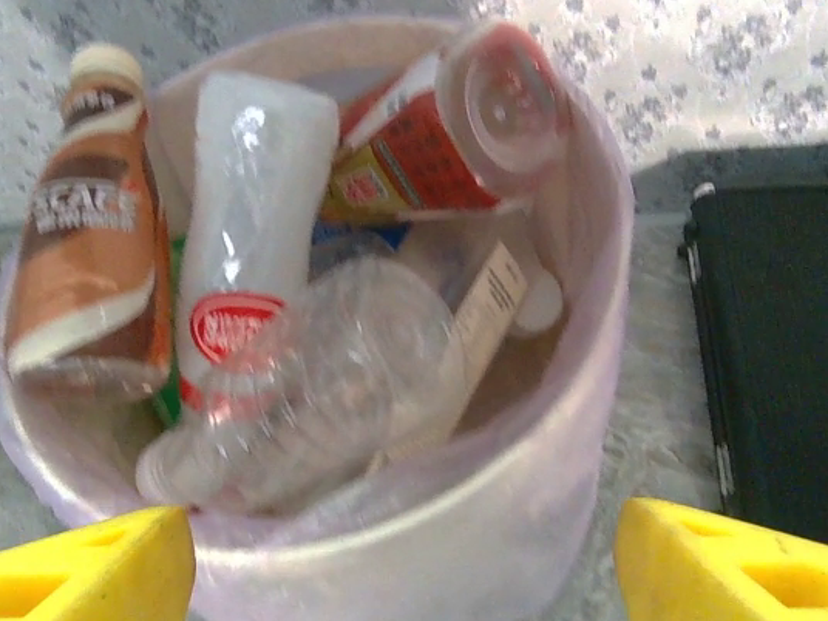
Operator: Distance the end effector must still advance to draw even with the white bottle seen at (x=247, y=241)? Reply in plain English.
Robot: Along the tool axis, the white bottle seen at (x=247, y=241) sits beyond the tool tip by 16.0 centimeters.
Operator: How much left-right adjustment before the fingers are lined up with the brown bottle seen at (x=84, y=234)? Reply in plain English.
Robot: Relative to the jaws, the side-to-side position of the brown bottle seen at (x=84, y=234) is 12.1 centimeters left.
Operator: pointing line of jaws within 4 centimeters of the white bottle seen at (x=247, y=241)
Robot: no
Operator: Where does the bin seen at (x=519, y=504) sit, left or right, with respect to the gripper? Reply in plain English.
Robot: The bin seen at (x=519, y=504) is positioned to the gripper's right.
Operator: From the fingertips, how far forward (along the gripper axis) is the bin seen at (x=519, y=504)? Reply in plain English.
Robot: Only counting the approach direction, the bin seen at (x=519, y=504) is forward of the fingertip plane by 7.5 centimeters.
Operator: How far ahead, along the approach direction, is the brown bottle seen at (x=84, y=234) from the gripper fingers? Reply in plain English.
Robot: Measured along the approach axis, the fingertips are short of the brown bottle seen at (x=84, y=234) by 15.1 centimeters.
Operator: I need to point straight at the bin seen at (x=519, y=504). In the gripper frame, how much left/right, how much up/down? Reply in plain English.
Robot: Aligning the claw with the bin seen at (x=519, y=504) in the gripper's frame takes 3.8 centimeters right and 6.6 centimeters down.
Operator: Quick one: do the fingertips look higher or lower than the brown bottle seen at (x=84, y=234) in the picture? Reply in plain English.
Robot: The fingertips are lower in the picture.
